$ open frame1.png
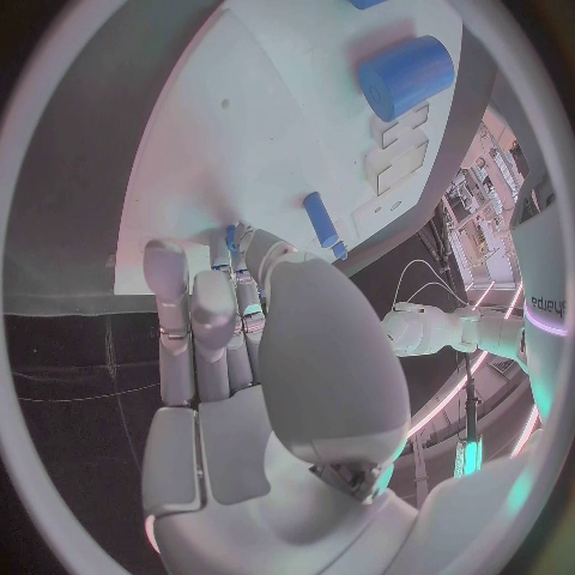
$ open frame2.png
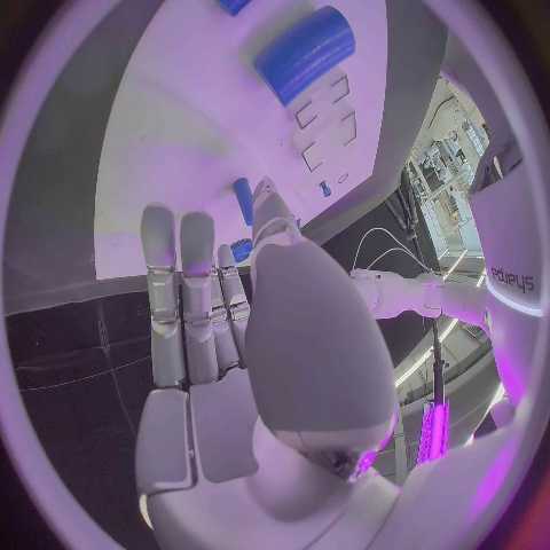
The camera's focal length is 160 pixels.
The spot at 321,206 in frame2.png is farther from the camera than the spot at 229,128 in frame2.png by 8.8 in.
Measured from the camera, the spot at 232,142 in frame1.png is 3.2 in away.
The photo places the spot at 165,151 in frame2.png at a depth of 3.6 in.
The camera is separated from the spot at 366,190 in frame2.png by 14.7 in.
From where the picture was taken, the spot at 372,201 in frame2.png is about 19.6 in away.
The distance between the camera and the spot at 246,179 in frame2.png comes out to 6.1 in.
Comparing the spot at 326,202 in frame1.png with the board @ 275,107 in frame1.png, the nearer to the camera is the board @ 275,107 in frame1.png.
